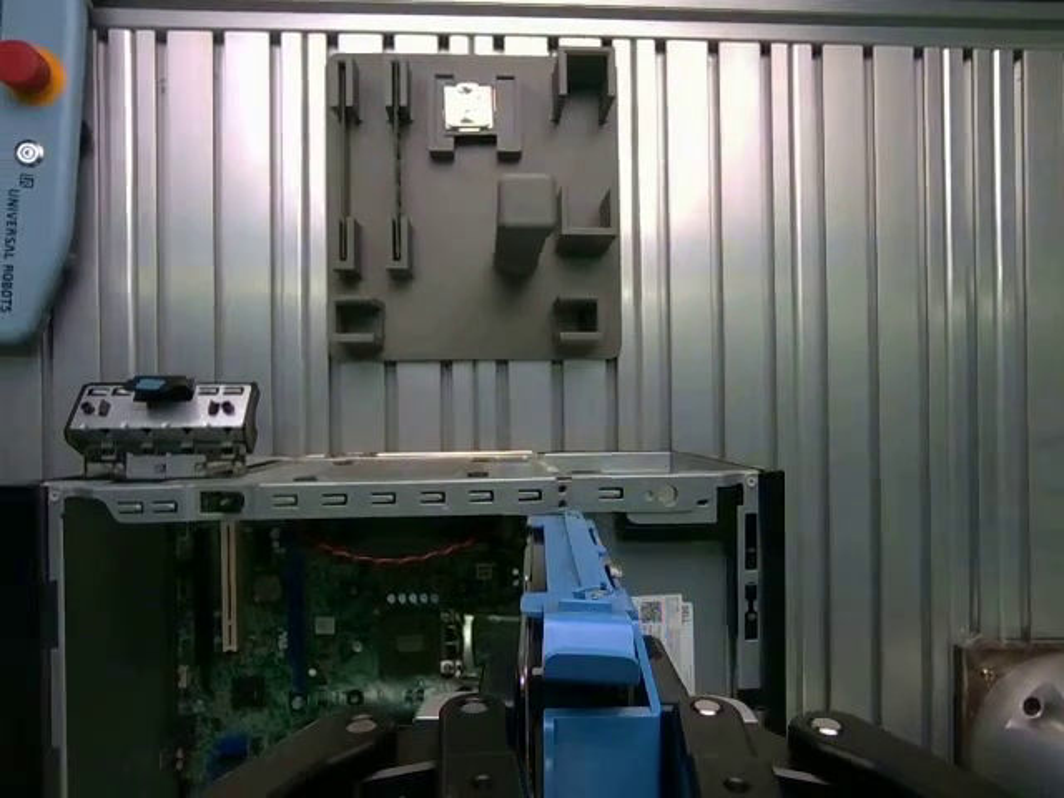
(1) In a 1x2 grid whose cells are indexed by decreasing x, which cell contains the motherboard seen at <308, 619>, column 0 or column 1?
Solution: column 1
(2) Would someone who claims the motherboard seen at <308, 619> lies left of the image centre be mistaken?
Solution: no
